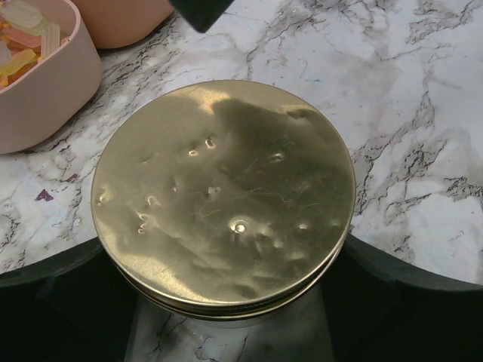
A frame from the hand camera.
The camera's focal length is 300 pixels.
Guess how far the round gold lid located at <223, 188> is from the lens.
3.5 in
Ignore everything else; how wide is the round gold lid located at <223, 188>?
3.1 in
